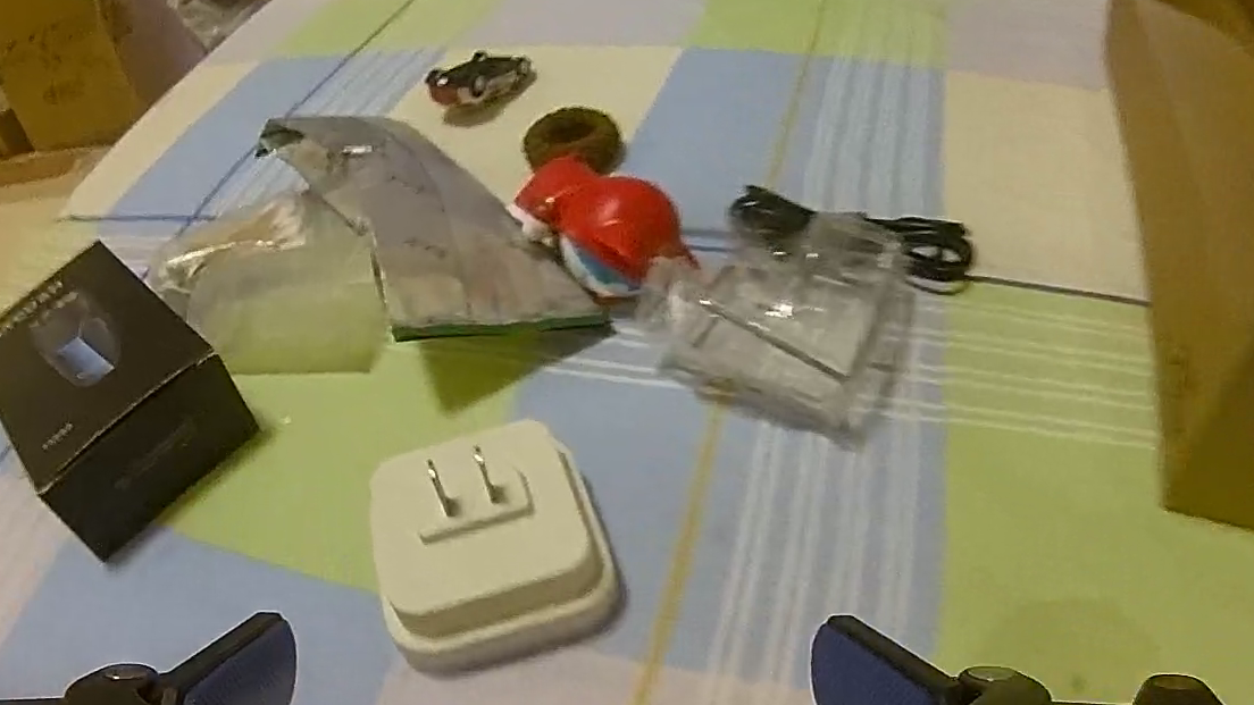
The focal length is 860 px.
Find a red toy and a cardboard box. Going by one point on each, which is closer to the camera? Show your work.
Red toy: at (609, 227), depth ≈ 28.9 cm
Cardboard box: at (116, 406), depth ≈ 25.6 cm
Depths: 25.6 < 28.9
Closer to the camera: cardboard box
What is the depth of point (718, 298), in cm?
26.5
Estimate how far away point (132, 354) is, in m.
0.273
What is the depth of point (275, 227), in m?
0.359
